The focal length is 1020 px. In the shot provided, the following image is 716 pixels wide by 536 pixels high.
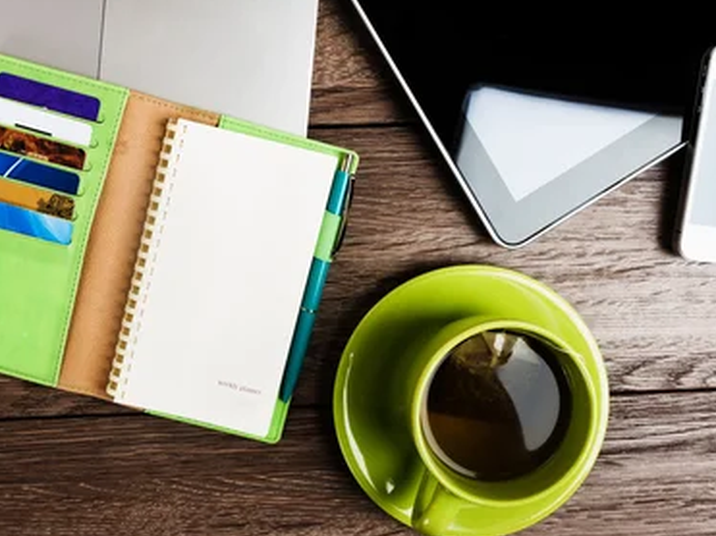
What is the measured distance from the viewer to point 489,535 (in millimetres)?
614

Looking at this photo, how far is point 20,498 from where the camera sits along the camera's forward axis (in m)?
0.62

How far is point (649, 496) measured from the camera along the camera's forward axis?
644 mm

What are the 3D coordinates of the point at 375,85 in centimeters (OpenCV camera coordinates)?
(1, -11, 62)

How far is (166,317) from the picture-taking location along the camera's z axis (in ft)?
1.99

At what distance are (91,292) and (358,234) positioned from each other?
165mm

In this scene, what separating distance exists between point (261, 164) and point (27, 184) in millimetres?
140

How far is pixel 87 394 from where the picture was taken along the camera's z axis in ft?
2.01

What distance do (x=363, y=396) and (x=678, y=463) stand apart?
201 mm

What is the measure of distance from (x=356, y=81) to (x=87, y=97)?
16cm

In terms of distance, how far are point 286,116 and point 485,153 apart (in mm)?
118

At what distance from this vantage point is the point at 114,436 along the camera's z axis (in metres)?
0.62

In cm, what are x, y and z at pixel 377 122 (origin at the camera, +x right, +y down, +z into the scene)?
(1, -9, 62)

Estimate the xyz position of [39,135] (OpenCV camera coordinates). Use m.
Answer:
(-0.19, -0.08, 0.59)

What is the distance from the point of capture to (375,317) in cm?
61

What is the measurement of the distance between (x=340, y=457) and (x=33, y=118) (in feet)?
0.90

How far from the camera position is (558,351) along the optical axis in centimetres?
55

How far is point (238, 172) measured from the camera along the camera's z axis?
1.96ft
